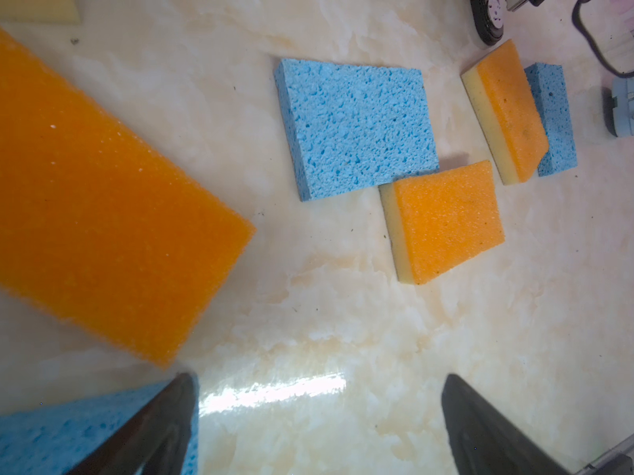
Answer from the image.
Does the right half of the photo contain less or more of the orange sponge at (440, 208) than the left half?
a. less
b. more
b
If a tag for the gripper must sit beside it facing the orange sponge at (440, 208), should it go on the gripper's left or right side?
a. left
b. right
b
